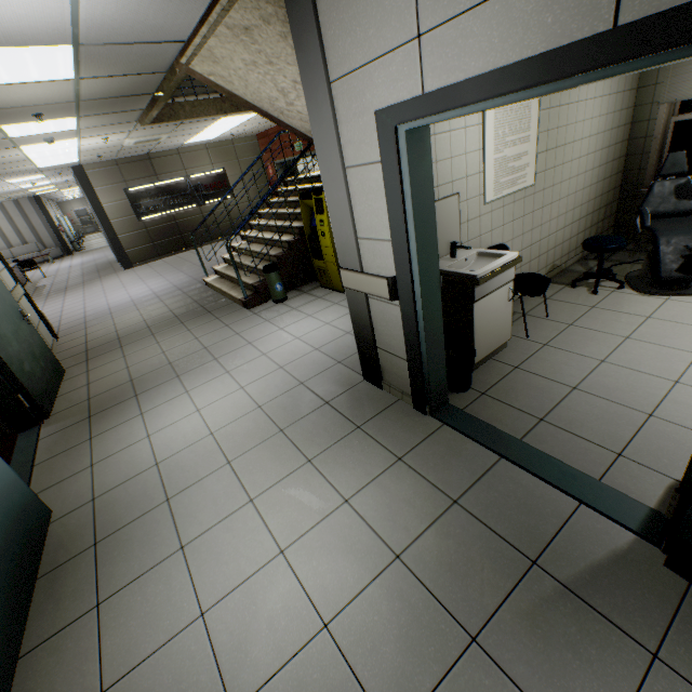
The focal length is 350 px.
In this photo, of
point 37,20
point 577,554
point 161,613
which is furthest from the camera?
point 37,20

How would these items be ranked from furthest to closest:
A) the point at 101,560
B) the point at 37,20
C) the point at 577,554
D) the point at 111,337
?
the point at 111,337
the point at 37,20
the point at 101,560
the point at 577,554

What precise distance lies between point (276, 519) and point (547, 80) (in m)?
2.68

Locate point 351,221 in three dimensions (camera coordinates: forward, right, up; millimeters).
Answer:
(2576, 44, 930)

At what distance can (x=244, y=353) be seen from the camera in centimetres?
460

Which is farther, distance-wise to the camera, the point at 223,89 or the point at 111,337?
the point at 111,337

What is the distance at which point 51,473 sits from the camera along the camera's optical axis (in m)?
3.22

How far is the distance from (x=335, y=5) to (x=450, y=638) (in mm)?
3292

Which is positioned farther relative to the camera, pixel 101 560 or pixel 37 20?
pixel 37 20

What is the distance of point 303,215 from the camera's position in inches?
226

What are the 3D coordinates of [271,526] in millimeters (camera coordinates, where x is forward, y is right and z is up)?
(2289, -490, -1191)

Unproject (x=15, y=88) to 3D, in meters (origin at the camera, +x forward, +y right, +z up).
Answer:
(3.68, -3.51, 2.74)

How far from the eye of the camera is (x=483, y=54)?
143 cm

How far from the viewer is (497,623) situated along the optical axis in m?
1.62

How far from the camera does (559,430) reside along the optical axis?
2500mm

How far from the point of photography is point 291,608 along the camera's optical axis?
1.84m

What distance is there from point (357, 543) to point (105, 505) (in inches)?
81.9

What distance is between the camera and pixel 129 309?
7570mm

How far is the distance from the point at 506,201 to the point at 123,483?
457cm

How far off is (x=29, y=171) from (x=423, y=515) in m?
13.3

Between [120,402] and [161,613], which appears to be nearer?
[161,613]

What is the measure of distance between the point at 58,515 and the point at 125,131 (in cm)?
765

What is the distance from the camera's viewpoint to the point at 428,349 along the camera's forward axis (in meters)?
2.58
